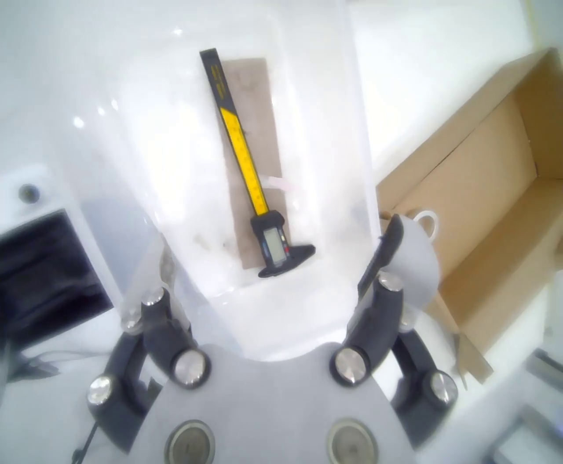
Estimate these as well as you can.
Find which of point (x=472, y=38) and the caliper at (x=240, y=150) lies farther from the camera. Point (x=472, y=38)
Let me know the depth of point (x=414, y=346). 73 mm
I'd like the distance from the camera to point (x=248, y=19). 193 mm
